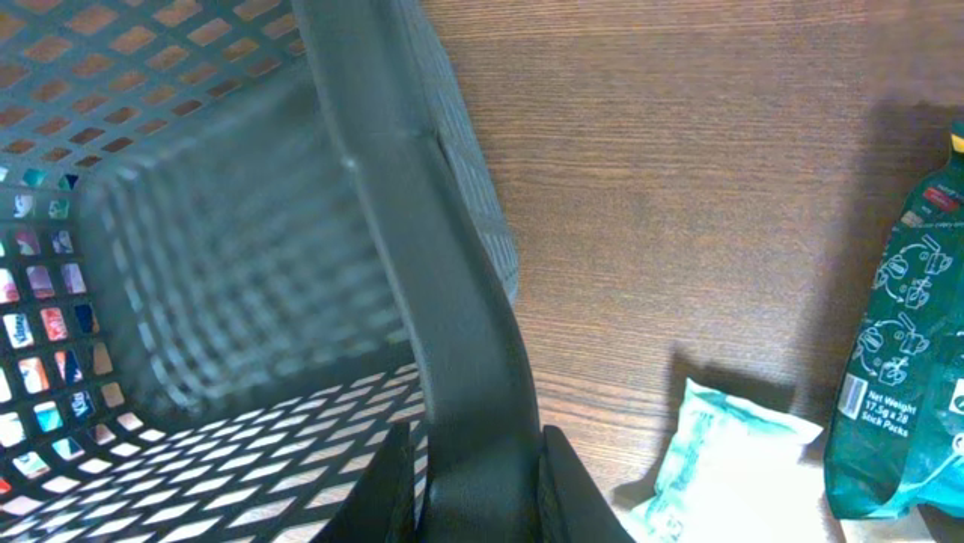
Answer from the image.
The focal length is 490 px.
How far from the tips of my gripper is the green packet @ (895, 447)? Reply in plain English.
The green packet @ (895, 447) is located 11.2 inches from the end effector's fingertips.
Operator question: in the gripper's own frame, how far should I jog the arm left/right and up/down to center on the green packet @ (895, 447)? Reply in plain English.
Aligning the claw with the green packet @ (895, 447) in gripper coordinates takes 8.8 inches to the right and 4.8 inches down.
